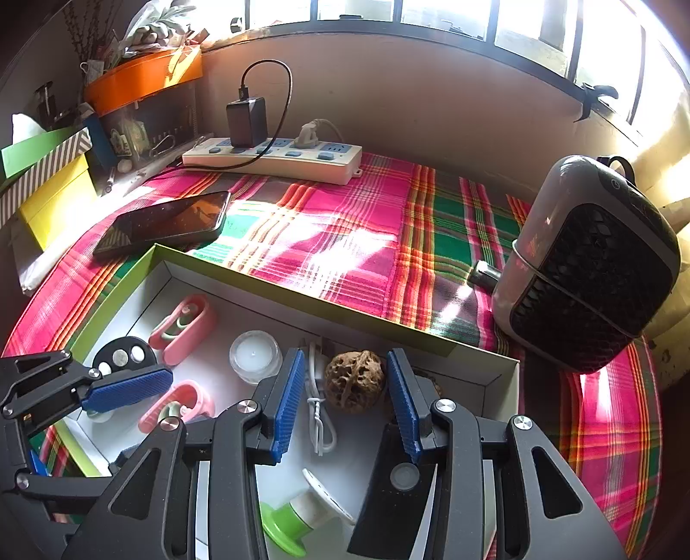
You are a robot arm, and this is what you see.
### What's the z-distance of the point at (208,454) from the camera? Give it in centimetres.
6.1 centimeters.

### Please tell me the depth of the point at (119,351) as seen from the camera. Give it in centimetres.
11.1 centimeters.

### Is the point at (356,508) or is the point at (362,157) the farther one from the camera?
The point at (362,157).

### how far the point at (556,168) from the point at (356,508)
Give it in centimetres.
20.3 centimeters.

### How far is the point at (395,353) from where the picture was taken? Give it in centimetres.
11.2 centimeters.

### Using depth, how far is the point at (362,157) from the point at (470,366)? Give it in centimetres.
31.8 centimeters.

